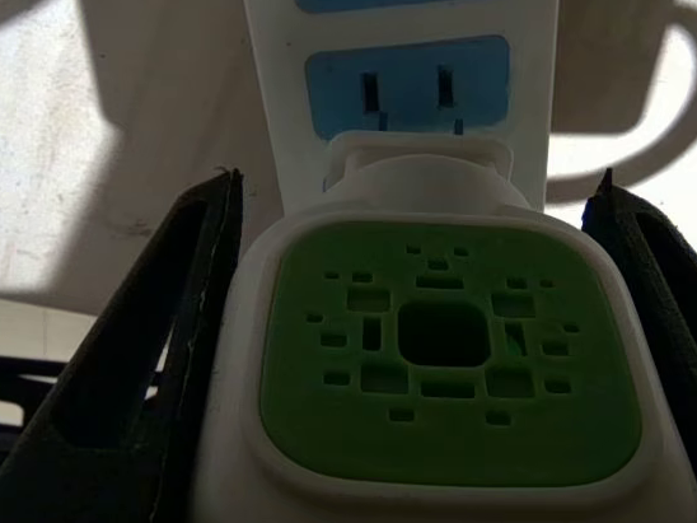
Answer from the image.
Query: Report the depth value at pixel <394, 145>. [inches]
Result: 5.0 inches
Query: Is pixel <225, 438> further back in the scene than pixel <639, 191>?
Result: no
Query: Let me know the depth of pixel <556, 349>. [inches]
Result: 3.4 inches
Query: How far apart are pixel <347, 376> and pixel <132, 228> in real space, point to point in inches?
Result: 5.0 inches
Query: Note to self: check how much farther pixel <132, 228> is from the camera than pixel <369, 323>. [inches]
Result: 4.3 inches
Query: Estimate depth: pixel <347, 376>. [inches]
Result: 3.3 inches
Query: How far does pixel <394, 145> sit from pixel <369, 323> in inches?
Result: 1.8 inches
